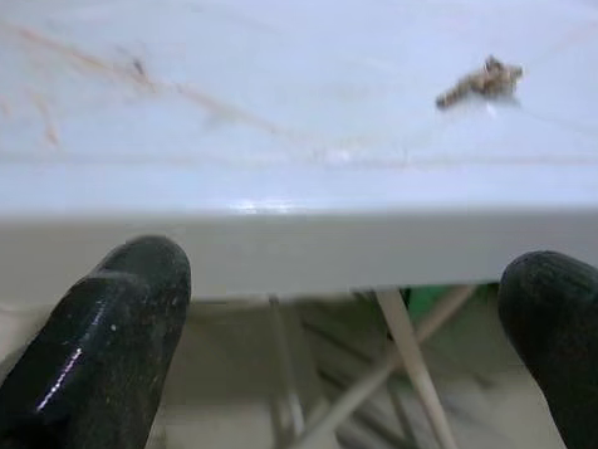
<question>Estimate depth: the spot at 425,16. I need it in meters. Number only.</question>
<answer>0.41</answer>
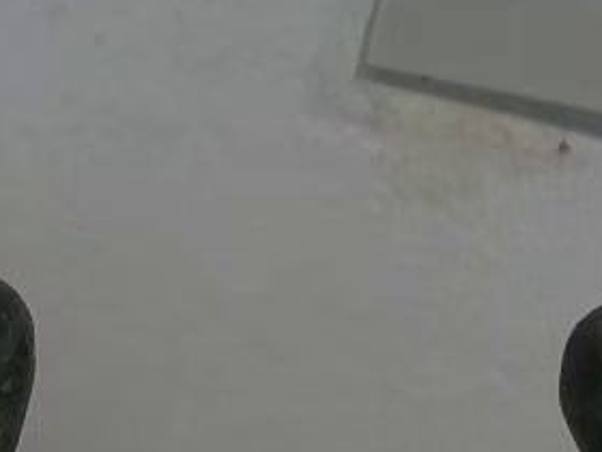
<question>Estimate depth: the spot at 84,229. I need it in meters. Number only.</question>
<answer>0.41</answer>
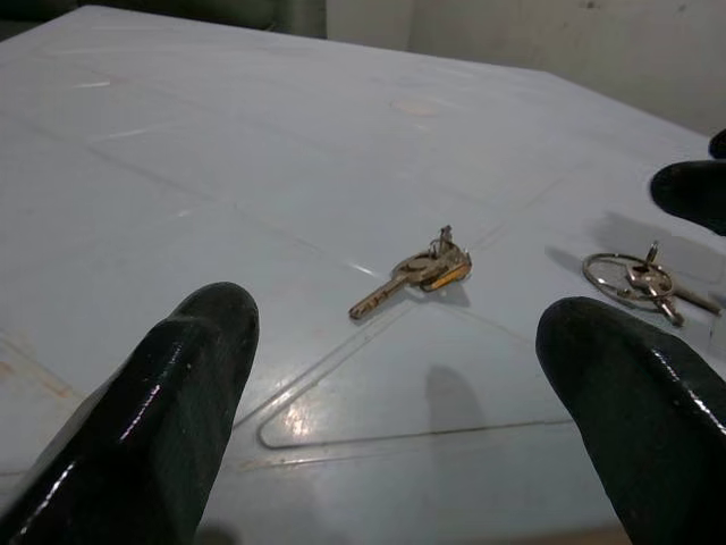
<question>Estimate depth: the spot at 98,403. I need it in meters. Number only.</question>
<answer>0.06</answer>
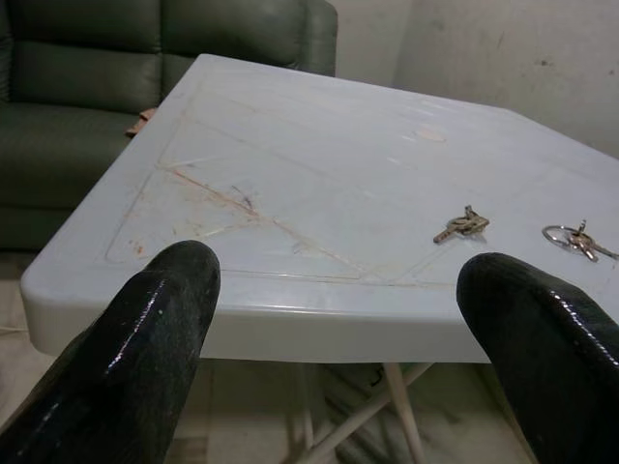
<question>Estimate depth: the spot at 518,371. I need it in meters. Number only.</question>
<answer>0.08</answer>
